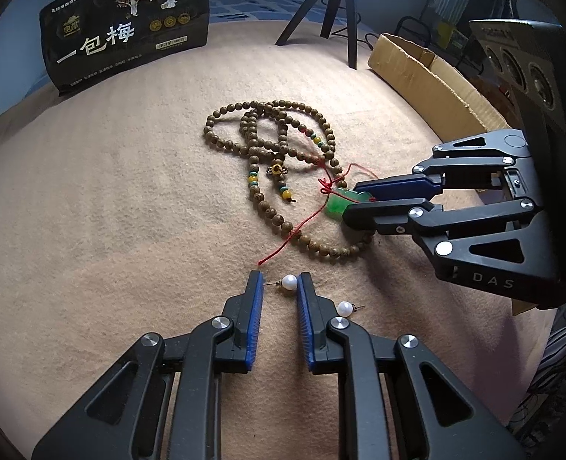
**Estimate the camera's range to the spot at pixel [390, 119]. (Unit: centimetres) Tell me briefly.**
It's 21.2 cm away.

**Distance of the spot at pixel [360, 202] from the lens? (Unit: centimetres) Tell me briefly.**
It's about 14.1 cm away.

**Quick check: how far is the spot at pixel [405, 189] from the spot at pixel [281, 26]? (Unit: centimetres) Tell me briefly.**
About 40.8 cm apart.

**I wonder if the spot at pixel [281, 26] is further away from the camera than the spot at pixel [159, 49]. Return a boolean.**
True

